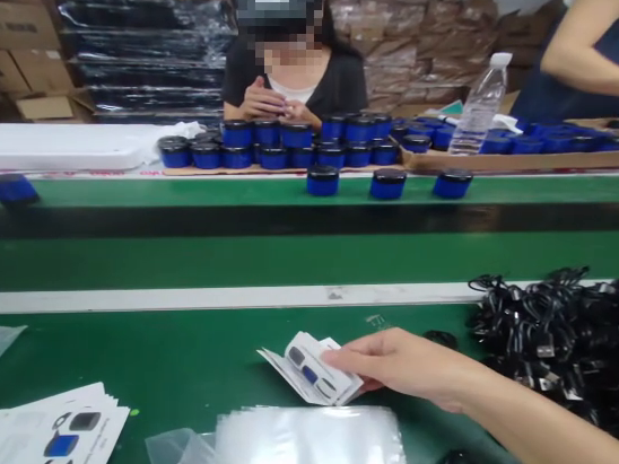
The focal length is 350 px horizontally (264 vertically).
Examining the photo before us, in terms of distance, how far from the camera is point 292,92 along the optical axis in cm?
101.1

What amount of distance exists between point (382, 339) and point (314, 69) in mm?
942

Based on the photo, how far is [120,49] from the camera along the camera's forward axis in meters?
2.382

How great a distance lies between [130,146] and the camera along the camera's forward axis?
0.783 metres

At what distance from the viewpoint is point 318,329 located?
1.152 feet

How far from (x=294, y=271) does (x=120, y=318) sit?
1046 mm

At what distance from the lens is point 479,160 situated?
0.794 m

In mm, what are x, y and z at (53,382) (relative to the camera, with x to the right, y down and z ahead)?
(-229, 175, 280)

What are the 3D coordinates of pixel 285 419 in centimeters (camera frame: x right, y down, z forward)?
(-1.9, 19.6, 24.7)

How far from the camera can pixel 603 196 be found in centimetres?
77.2

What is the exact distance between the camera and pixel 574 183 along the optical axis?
29.89 inches

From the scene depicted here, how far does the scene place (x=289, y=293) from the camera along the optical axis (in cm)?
40.3

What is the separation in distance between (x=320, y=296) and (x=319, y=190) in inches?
13.82

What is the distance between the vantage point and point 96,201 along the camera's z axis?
2.314 ft

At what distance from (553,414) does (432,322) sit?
0.598 ft

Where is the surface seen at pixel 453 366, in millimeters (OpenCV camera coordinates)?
(92, 113, 211)
